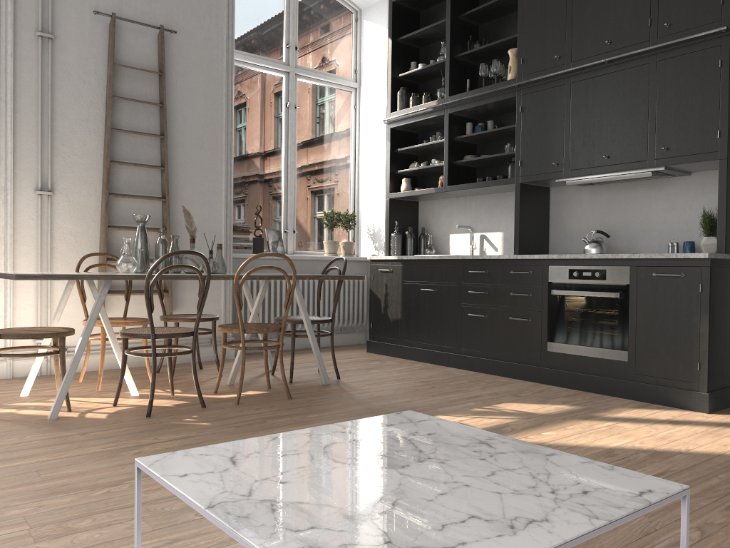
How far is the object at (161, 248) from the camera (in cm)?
417.1
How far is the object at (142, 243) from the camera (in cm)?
419.7
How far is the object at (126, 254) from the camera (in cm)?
390.5
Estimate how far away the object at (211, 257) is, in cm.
437.5
